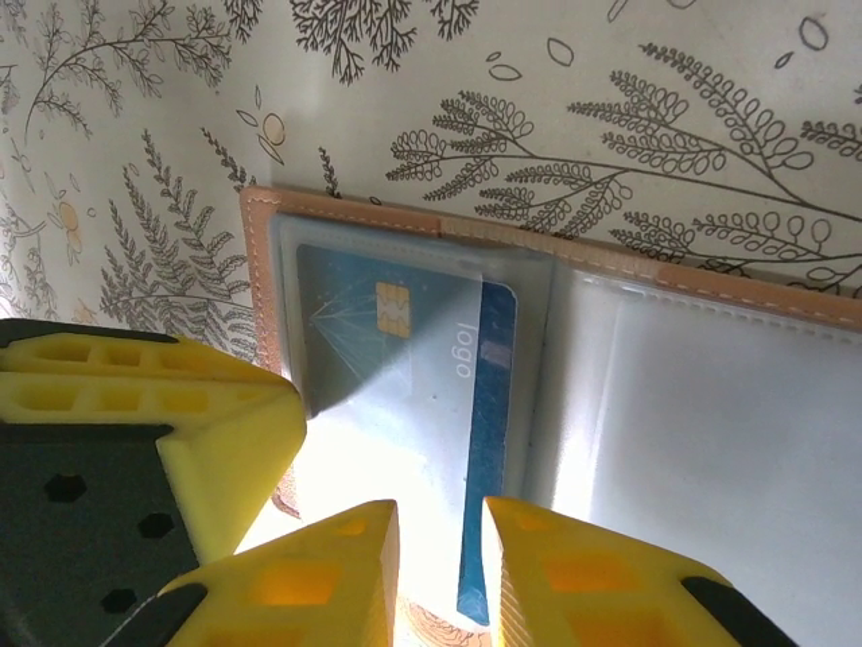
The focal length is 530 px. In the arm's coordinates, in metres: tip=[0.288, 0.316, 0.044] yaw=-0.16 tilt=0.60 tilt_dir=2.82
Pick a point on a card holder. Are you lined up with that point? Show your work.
Card holder: pixel (683, 417)
Spot straight below the gripper: (498, 462)
Error right in the image ≈ 0.032 m
Error up in the image ≈ 0.018 m
Image right, in the arm's axes = (cos(yaw), sin(yaw)) = (cos(-0.16), sin(-0.16)) = (0.987, -0.159)
Image up, in the arm's axes = (-sin(yaw), cos(yaw)) = (0.159, 0.987)
Move = error right × image right + error up × image up = 0.032 × (0.987, -0.159) + 0.018 × (0.159, 0.987) = (0.034, 0.013) m
Target = tip + move = (0.288, 0.316) + (0.034, 0.013) = (0.322, 0.329) m
Length of the move = √(0.034² + 0.013²) = 0.036 m
Lined up (within 0.02 m)? 0.036 ≥ 0.02, so no
